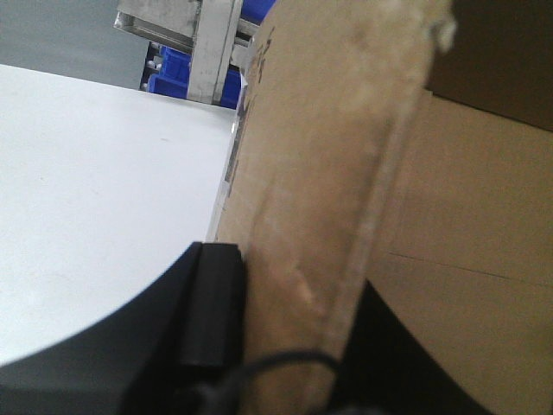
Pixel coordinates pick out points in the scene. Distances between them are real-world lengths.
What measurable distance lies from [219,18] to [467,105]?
465 millimetres

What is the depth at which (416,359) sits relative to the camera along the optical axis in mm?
70

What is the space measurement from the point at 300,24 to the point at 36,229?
1.625 ft

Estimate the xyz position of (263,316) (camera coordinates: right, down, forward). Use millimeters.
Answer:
(-1, 25, 82)

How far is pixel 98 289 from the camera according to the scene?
0.49 m

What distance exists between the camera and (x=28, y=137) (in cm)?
59.3

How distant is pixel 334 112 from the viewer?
76 mm

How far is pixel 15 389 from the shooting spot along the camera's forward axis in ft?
0.16

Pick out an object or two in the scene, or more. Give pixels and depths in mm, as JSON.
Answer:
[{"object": "box", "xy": [328, 129], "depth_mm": 76}, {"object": "shelf", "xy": [206, 44], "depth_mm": 695}]

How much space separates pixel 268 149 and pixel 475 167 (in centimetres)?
27.5

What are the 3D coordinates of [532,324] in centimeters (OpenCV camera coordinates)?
(22.1, 11.4, 35.7)

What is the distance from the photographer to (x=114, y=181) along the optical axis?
0.59 m

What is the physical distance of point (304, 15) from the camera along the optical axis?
12.1 centimetres

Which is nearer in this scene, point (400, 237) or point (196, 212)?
point (400, 237)

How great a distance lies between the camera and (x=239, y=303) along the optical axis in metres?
0.09

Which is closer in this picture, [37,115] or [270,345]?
[270,345]

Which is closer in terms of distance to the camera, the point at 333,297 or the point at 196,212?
the point at 333,297

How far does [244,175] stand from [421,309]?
24.6 cm
